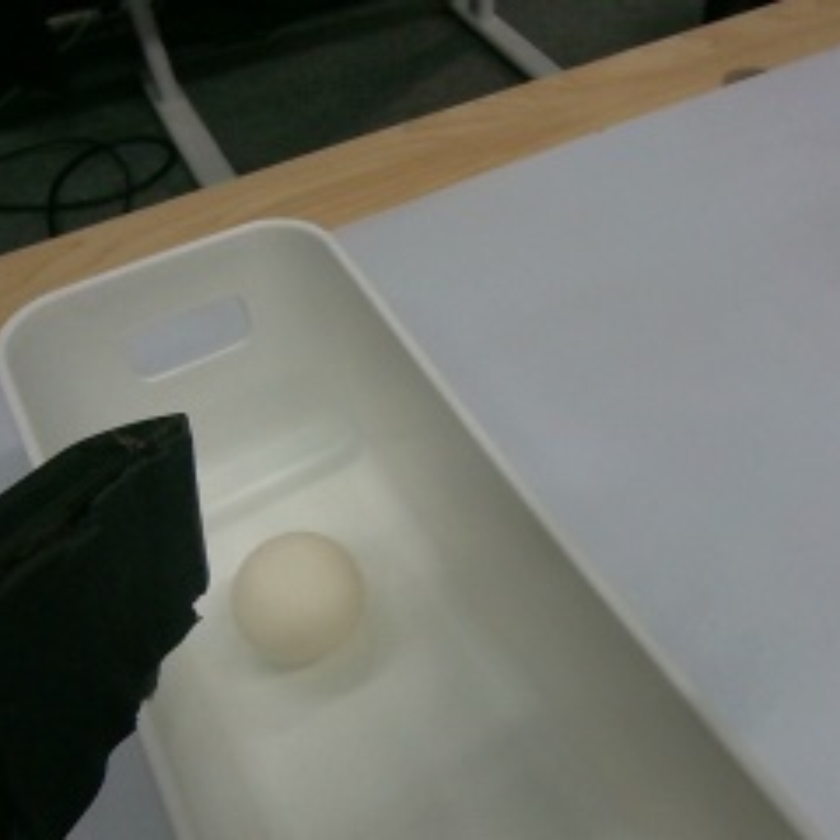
Operator: Measured side to side, is the white ball near (299, 586) larger than 16 mm?
Robot: yes
Operator: What depth would a depth sensor at the camera report for the white ball near (299, 586)? Use mm. Just the number.
Robot: 230
